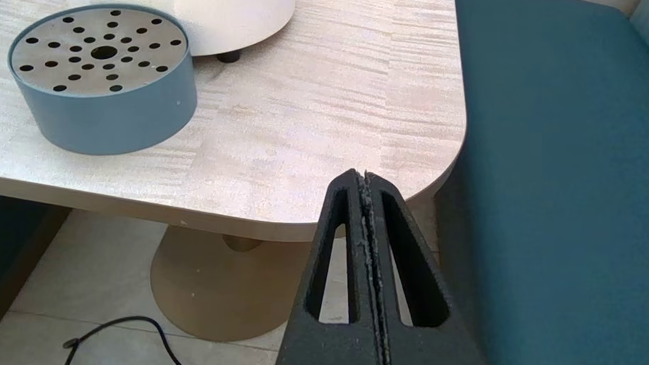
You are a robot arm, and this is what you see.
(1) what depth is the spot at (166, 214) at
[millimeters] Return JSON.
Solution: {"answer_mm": 273}
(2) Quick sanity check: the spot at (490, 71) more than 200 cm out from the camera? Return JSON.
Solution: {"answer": false}
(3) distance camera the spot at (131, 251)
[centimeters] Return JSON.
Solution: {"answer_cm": 109.2}
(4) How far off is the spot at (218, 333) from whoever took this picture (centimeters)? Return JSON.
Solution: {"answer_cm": 94.5}
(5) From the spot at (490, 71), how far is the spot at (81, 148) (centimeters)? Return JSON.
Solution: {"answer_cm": 81.4}
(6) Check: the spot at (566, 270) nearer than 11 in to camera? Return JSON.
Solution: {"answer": false}
